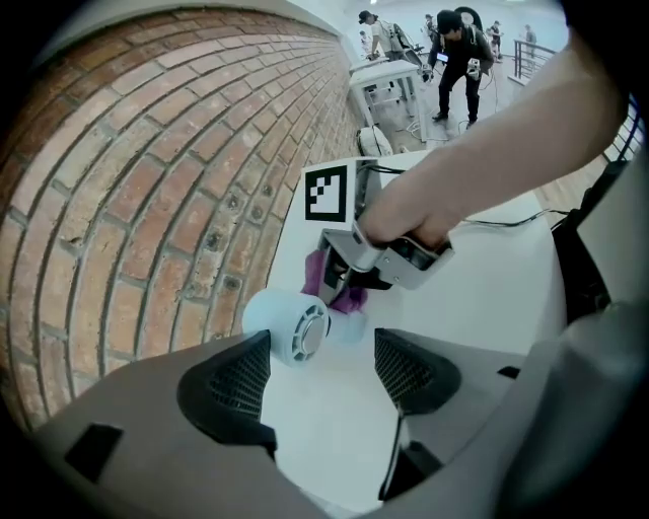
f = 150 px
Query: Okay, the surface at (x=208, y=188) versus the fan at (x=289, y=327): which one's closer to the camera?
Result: The fan at (x=289, y=327)
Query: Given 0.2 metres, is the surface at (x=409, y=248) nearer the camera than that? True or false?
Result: True
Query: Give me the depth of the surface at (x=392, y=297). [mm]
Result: 240 millimetres
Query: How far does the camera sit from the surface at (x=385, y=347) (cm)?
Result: 7.7 centimetres
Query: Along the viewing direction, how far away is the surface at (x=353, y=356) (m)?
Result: 0.230 metres
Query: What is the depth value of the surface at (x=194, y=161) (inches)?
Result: 8.4 inches
